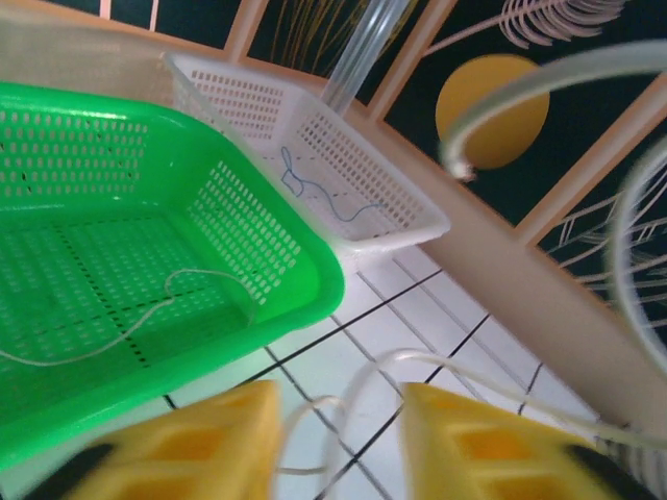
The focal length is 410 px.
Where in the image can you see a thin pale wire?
[147,317]

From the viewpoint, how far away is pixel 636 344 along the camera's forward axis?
1.947 feet

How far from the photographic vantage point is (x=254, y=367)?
347 millimetres

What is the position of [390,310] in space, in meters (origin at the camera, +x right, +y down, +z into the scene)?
(0.073, 0.073, 0.512)

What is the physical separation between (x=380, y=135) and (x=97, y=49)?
0.477 m

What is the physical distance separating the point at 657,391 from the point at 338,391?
515 mm

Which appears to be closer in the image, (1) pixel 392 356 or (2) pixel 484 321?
(1) pixel 392 356

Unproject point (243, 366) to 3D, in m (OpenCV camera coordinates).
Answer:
(-0.073, 0.095, 0.342)

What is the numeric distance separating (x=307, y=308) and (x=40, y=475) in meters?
0.177

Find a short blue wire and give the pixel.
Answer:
(321, 186)

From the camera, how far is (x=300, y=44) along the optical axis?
66.4 cm

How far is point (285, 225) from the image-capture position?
0.366 meters

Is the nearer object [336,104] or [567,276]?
[567,276]

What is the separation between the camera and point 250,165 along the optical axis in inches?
15.35

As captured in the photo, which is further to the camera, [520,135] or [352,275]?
[520,135]

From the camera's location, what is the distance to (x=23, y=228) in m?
0.326

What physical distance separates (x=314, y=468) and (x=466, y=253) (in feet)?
1.657

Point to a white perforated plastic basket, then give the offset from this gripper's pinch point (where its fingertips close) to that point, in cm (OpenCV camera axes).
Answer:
(401, 203), offset (9.6, -10.2, 48.1)

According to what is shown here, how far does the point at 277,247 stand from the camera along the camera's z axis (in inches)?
14.58

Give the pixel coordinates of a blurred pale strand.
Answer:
(349, 401)

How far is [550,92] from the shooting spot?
0.606 meters
